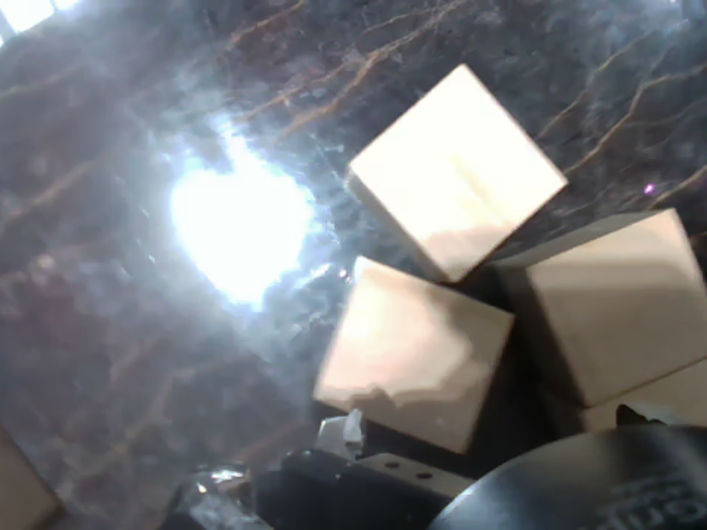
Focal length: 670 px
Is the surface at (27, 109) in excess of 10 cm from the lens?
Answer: Yep
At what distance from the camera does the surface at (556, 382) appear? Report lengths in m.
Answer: Approx. 0.279 m
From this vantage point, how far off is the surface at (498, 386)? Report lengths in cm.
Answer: Approx. 31.0 cm
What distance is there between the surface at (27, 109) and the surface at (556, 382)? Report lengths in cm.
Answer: Approx. 26.2 cm
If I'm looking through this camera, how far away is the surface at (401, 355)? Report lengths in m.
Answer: Approx. 0.251 m
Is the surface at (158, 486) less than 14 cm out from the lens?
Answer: Nope
